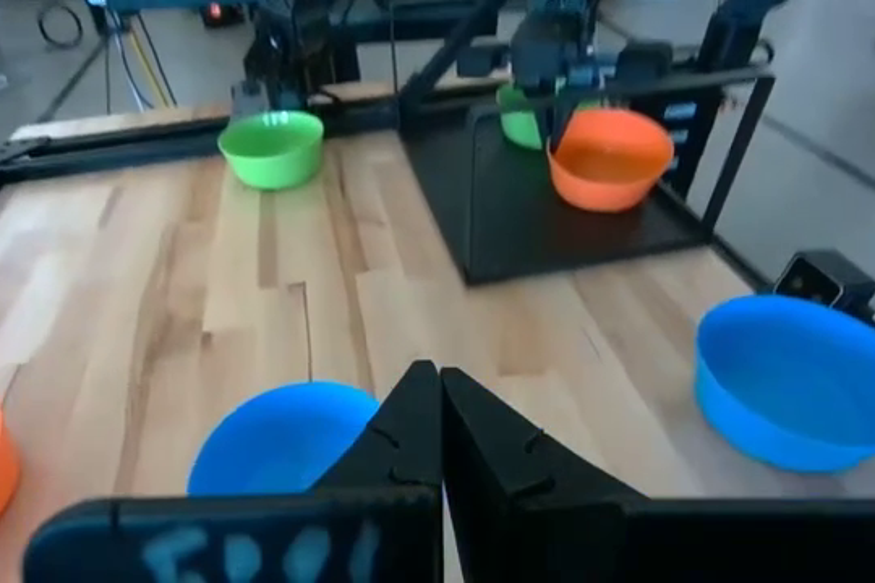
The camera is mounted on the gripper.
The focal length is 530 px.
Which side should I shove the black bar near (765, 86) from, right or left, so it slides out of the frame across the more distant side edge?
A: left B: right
B
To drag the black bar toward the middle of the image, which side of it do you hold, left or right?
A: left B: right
A
